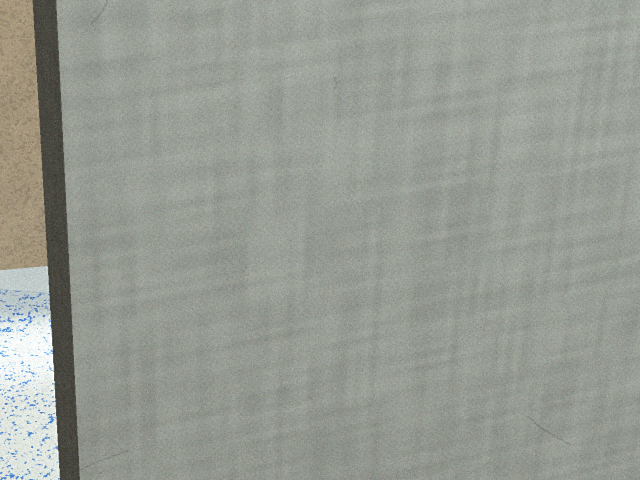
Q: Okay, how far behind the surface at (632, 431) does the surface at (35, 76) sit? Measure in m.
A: Approx. 0.317 m
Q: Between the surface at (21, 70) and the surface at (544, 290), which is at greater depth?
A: The surface at (21, 70)
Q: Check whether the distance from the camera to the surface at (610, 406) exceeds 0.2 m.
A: Yep
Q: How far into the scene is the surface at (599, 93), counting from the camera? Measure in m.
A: Approx. 0.382 m
